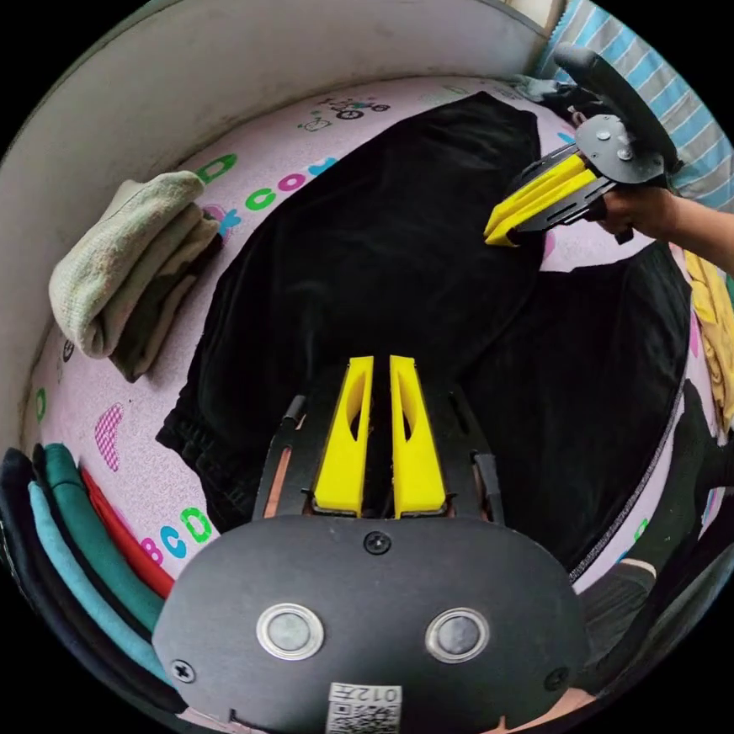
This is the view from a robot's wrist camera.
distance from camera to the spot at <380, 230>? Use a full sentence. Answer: The z-distance from the camera to the spot at <380, 230> is 0.221 meters.
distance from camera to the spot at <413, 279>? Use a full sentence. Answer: The z-distance from the camera to the spot at <413, 279> is 0.210 meters.
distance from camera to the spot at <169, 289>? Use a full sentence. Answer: The z-distance from the camera to the spot at <169, 289> is 0.198 meters.
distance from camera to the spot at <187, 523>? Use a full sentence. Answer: The z-distance from the camera to the spot at <187, 523> is 0.181 meters.
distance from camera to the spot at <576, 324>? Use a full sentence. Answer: The z-distance from the camera to the spot at <576, 324> is 0.195 meters.
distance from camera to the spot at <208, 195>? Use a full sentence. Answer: The z-distance from the camera to the spot at <208, 195> is 0.263 meters.
